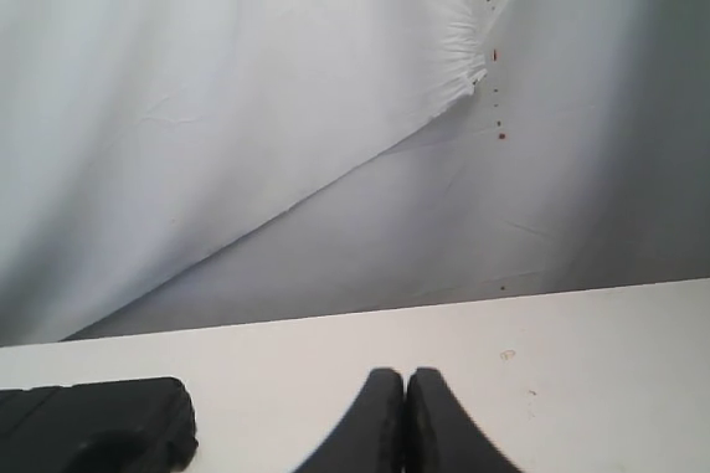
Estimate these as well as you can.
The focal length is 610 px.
What's the offset between my fingertips and the case, per axis of my own frame? Answer in mm.
220 left, then 208 down, then 272 forward
